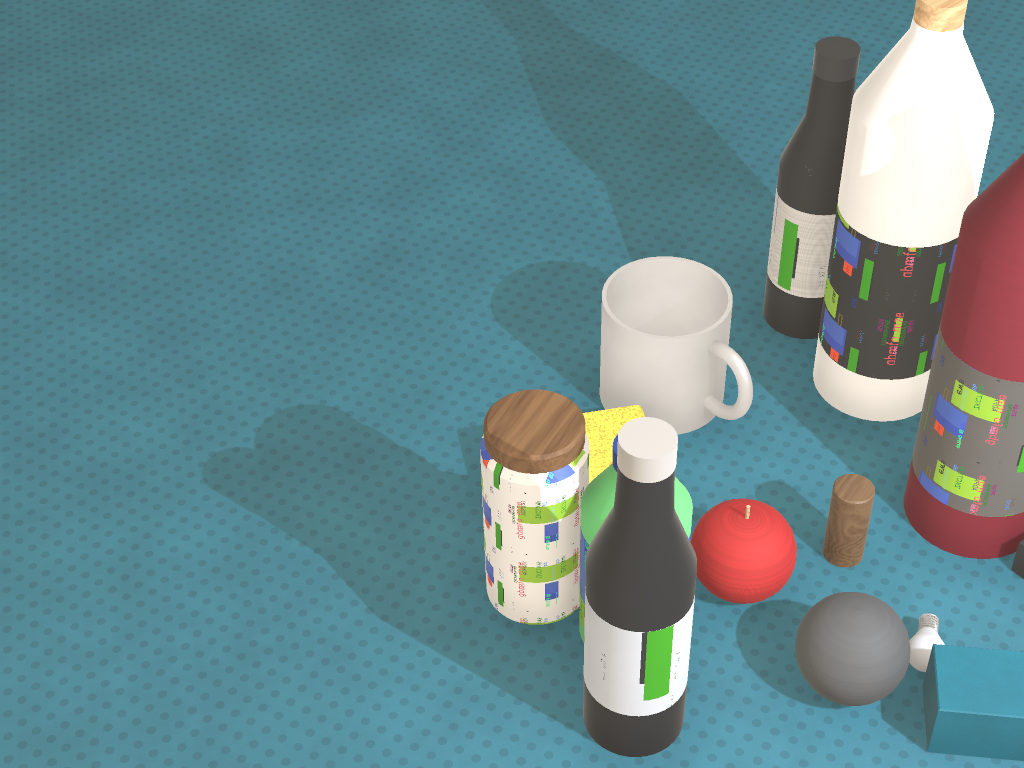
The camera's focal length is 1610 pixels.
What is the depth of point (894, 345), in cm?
109.5
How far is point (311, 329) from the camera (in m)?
1.23
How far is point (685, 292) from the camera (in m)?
1.16
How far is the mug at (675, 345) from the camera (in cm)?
112.8
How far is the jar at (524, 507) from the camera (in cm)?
96.3
